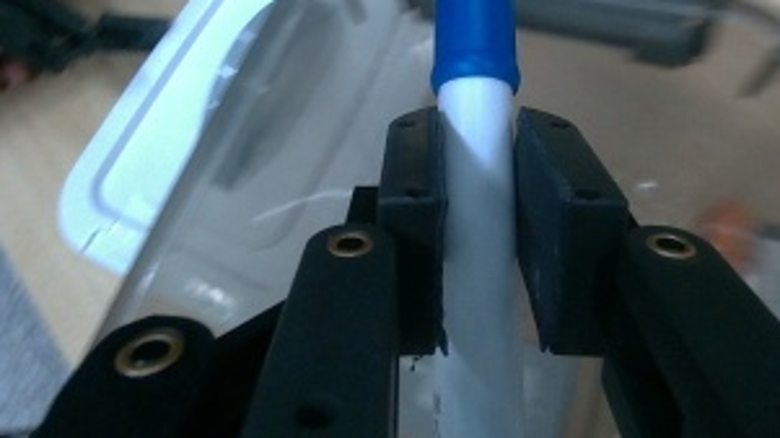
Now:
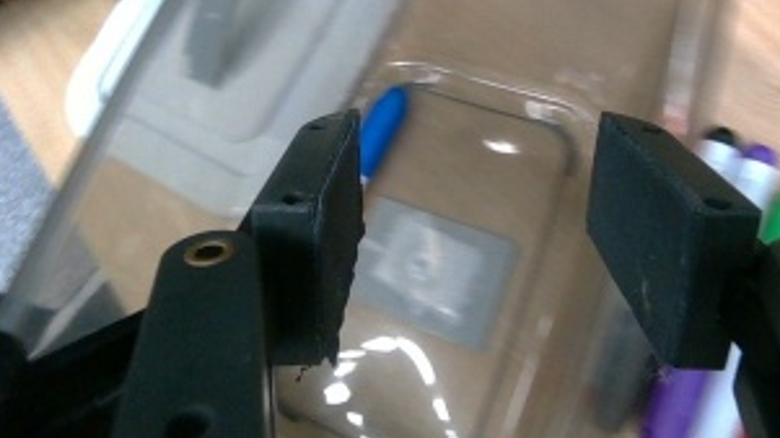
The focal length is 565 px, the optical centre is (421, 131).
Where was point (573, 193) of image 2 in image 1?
hidden
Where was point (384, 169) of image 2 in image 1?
hidden
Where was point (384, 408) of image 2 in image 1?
out of view
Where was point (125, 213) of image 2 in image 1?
hidden
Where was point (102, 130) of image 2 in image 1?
[147, 263]
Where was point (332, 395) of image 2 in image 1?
out of view
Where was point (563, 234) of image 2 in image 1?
hidden
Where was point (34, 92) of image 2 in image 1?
[17, 194]
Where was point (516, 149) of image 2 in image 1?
hidden
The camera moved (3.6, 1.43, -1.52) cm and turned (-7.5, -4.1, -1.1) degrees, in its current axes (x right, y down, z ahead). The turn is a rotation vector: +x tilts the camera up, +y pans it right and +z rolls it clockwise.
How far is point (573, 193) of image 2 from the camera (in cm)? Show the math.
Same point in image 1: hidden, so can't triangulate
Depth by eye: about 26.2 cm
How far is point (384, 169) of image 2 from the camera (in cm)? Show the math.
Same point in image 1: hidden, so can't triangulate
Depth by eye: about 28.5 cm
